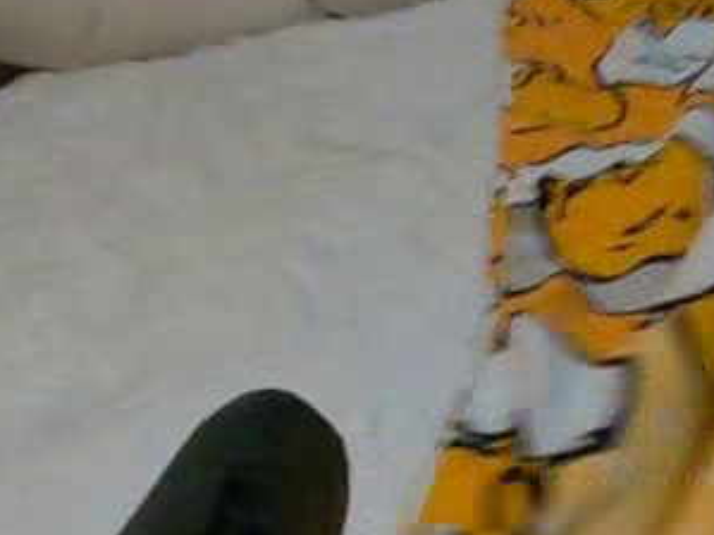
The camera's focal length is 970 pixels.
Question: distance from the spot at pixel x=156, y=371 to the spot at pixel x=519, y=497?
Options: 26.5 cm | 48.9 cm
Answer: 26.5 cm

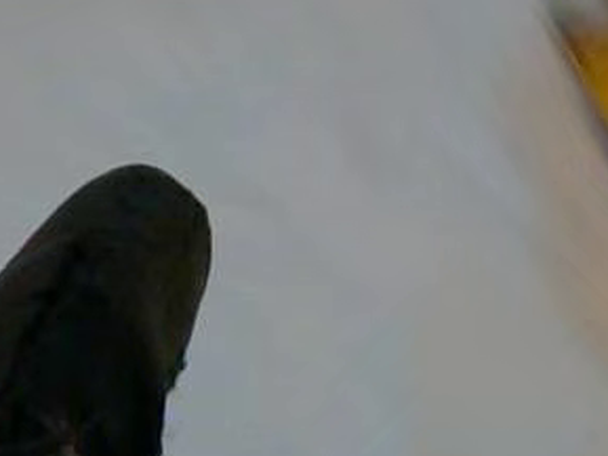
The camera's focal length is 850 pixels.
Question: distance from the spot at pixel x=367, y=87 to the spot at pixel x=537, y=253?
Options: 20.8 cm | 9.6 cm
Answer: 9.6 cm

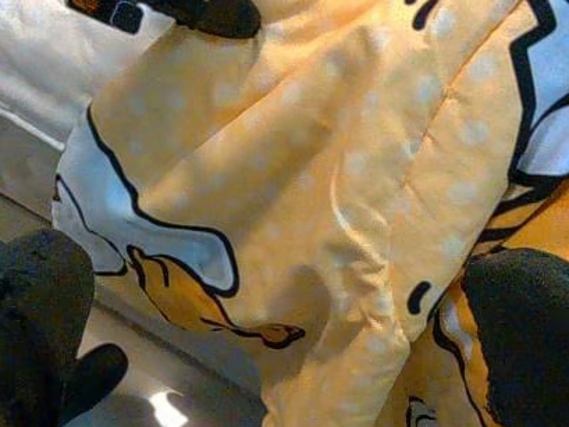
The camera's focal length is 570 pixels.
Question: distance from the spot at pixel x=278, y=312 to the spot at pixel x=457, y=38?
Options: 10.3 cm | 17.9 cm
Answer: 17.9 cm

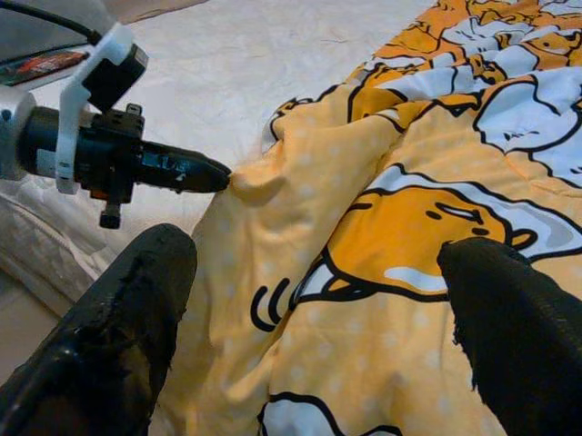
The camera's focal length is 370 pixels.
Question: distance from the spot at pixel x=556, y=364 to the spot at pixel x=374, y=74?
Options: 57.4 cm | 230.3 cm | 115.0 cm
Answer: 57.4 cm

